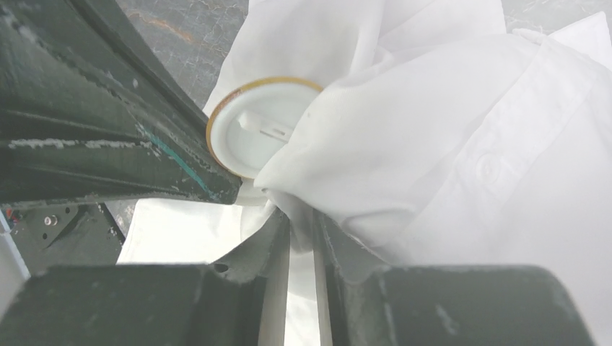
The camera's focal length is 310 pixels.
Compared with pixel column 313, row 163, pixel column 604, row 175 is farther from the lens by 3.1 centimeters.
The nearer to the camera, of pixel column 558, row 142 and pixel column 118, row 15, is pixel column 118, row 15.
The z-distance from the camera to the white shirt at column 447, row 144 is 13.0 centimeters.
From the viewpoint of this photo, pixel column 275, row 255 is 8.7 centimeters away.
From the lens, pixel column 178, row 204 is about 26.0 centimeters away.
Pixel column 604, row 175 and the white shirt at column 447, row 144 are 8.1 centimeters apart.
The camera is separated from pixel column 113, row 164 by 10.2 centimeters.
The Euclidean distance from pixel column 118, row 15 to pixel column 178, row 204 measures 19.0 centimeters.
